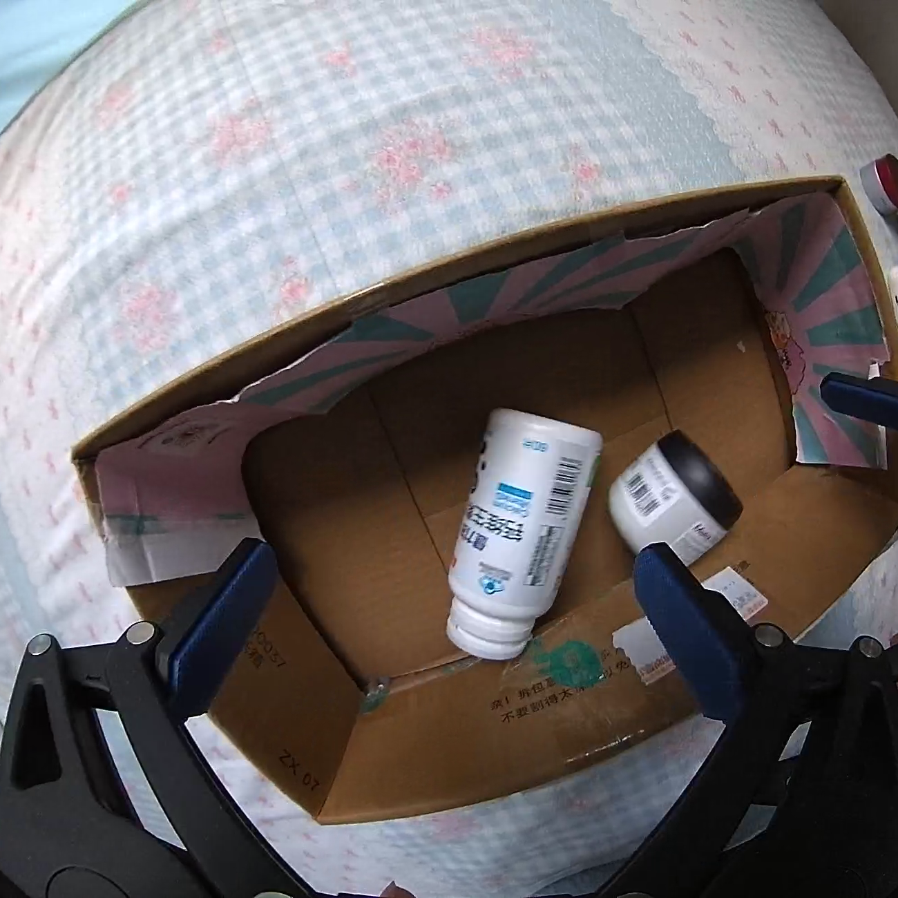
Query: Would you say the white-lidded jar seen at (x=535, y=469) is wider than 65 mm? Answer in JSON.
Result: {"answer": false}
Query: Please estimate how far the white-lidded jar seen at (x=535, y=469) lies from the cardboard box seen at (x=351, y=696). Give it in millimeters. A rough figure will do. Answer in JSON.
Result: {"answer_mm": 152}
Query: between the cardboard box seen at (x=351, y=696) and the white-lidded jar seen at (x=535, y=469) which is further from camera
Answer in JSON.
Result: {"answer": "cardboard box"}
